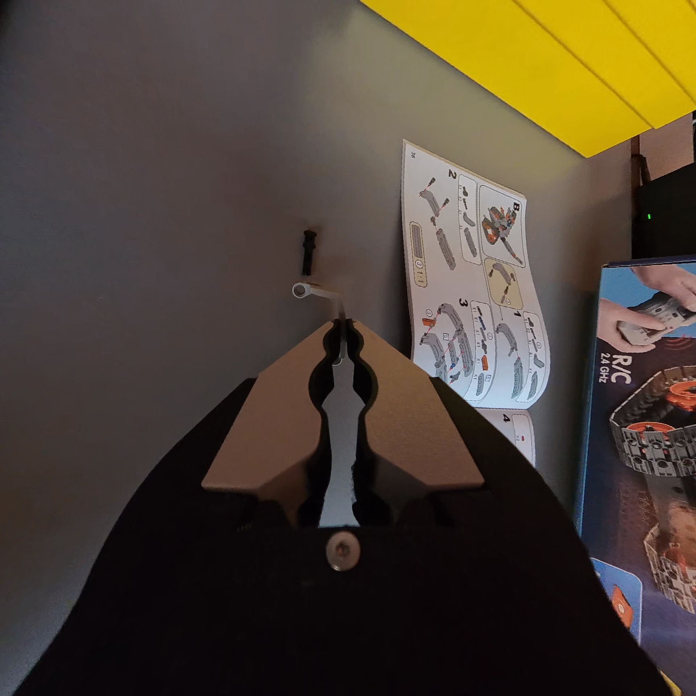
Input: What's the camera's distance to the spot at pixel 37,8? Roughly is fine.
Output: 5 in
Input: Now determine: the spot at pixel 363,166 or the spot at pixel 141,77, which is farther from the camera?
Output: the spot at pixel 363,166
Input: Find the distance between the spot at pixel 471,381 and the camera. Roughly is fine.
Output: 8 in
Input: How far is the spot at pixel 365,375 from me, looking through this camera? Roughly is fine.
Output: 4 in
Input: Checking: how far is the spot at pixel 320,300 from my camera right now? Roughly is fine.
Output: 7 in
Input: Report the depth value at the spot at pixel 508,319. Roughly is fine.
Output: 8 in
Input: Please compute the straight-line distance between the spot at pixel 320,300 and the spot at pixel 363,166. Roughly is fine.
Output: 4 in
